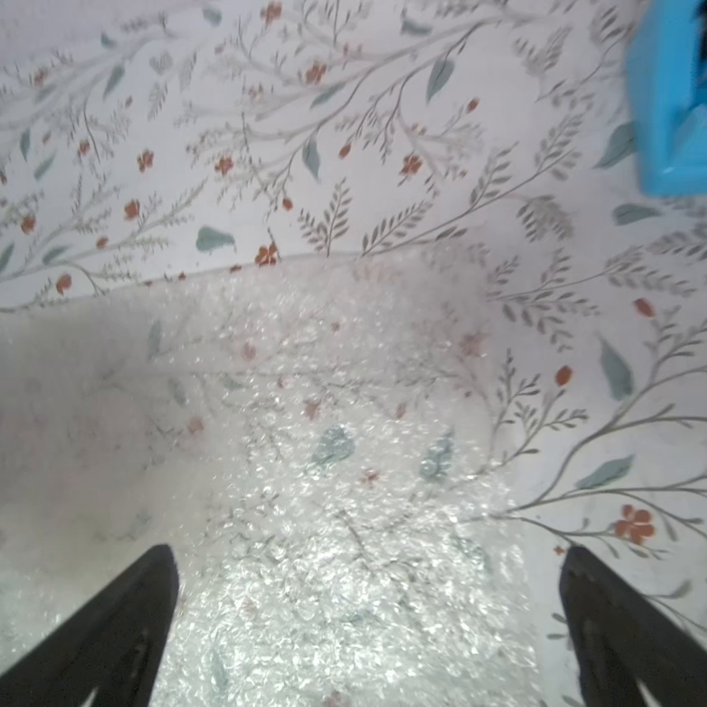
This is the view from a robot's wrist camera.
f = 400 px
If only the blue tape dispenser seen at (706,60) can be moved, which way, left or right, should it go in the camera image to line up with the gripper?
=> left
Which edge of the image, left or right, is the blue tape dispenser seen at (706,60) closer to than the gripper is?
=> right
